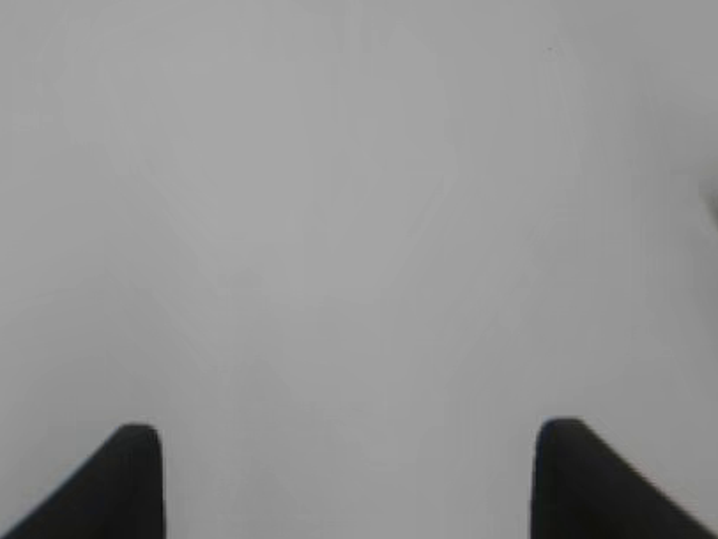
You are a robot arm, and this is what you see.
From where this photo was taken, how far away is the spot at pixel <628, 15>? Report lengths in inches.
The camera is 22.6 inches from the spot at pixel <628, 15>.

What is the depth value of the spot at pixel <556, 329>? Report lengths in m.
Approximately 0.406 metres.

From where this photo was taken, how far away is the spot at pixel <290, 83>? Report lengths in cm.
Somewhere near 51.1 centimetres.

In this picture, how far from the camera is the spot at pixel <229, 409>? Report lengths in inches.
Roughly 14.6 inches from the viewpoint.

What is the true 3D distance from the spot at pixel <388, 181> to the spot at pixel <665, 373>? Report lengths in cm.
Estimated: 16.7 centimetres.

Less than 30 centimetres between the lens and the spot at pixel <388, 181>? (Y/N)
N

